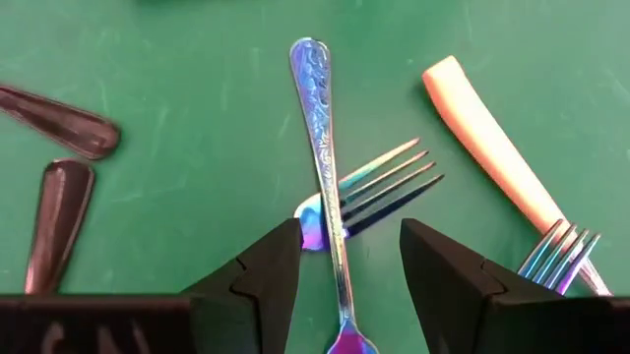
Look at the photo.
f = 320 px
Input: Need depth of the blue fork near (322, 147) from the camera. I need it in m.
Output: approximately 0.151 m
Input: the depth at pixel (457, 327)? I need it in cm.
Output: approximately 7.0 cm
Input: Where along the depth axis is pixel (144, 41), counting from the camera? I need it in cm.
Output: approximately 15.7 cm
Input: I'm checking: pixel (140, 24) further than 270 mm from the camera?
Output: no
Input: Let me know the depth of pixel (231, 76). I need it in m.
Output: approximately 0.159 m
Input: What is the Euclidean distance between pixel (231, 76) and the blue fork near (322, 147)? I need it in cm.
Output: approximately 5.9 cm
